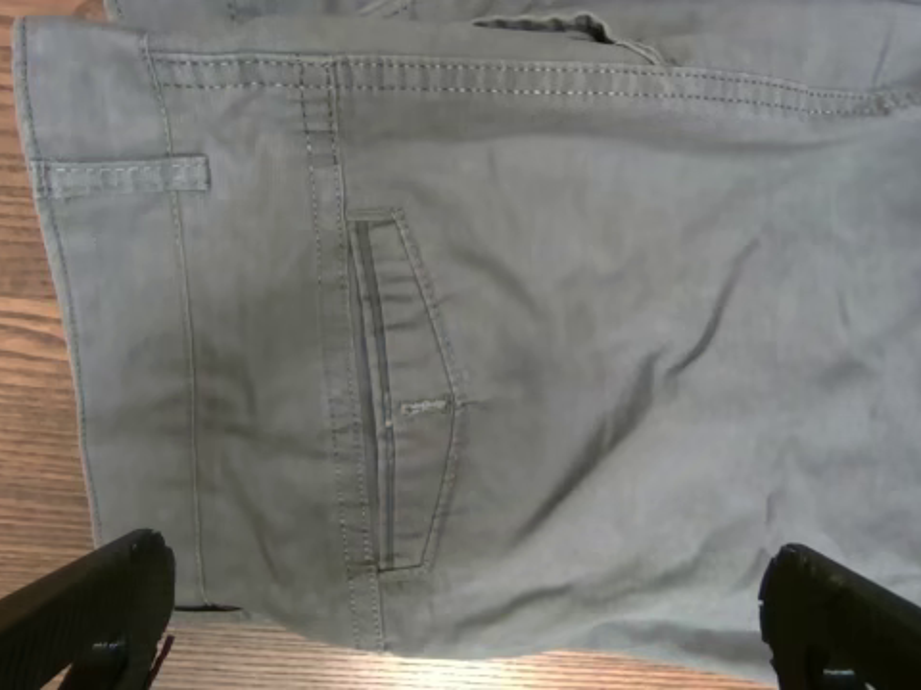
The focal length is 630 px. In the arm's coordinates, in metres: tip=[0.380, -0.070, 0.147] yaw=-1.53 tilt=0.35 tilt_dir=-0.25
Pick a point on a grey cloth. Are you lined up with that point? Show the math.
Grey cloth: pixel (557, 319)
Where the gripper would land: (431, 385)
Offset right in the image ≈ 0.051 m
Offset up in the image ≈ 0.026 m
Image right, in the arm's axes = (cos(yaw), sin(yaw)) = (cos(-1.53), sin(-1.53)) = (0.041, -0.999)
Image up, in the arm's axes = (-sin(yaw), cos(yaw)) = (0.999, 0.041)
Move = offset right · image right + offset up · image up = 0.051 · (0.041, -0.999) + 0.026 · (0.999, 0.041) = (0.028, -0.050) m
Target = tip + move = (0.380, -0.070) + (0.028, -0.050) = (0.408, -0.120) m
Length of the move = √(0.028² + (-0.050)²) = 0.057 m
Lined up (within 0.02 m)? 0.057 ≥ 0.02, so no
